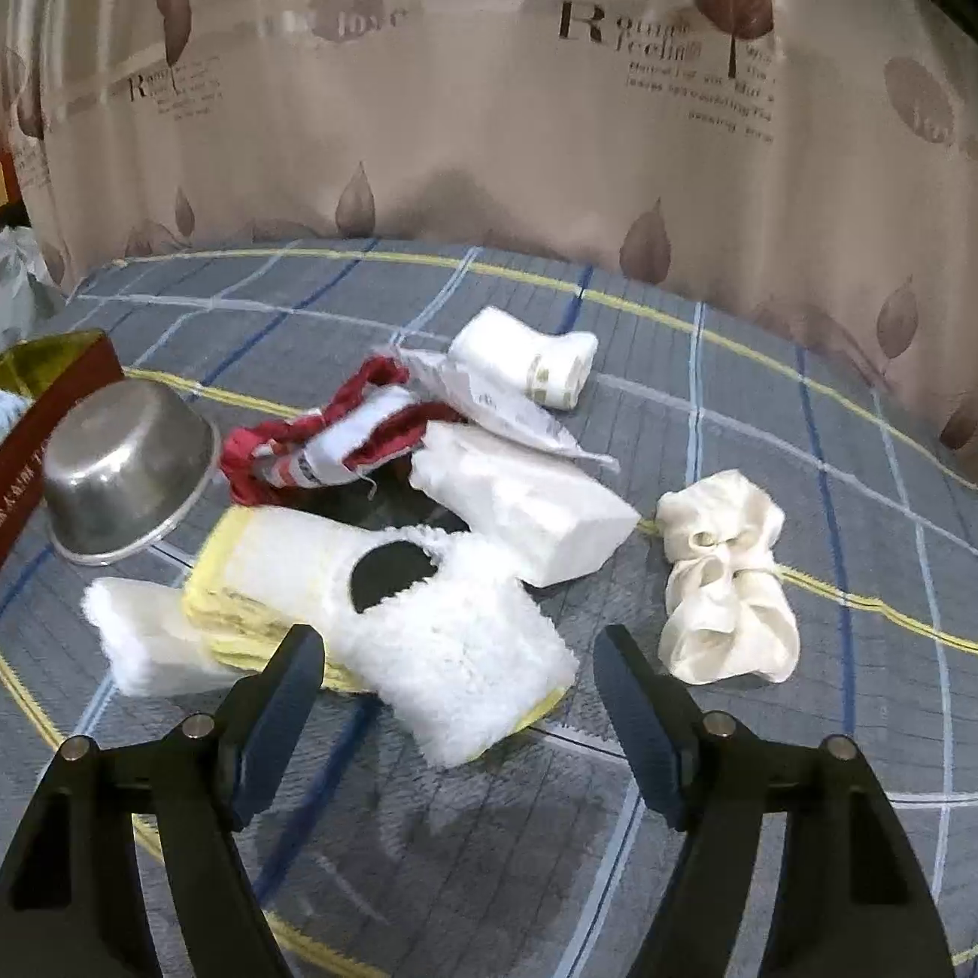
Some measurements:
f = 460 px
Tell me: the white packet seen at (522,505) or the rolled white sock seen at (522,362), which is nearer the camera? white packet
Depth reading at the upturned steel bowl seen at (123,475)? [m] 0.183
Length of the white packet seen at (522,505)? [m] 0.086
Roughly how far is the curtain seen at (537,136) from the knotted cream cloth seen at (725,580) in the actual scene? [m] 0.369
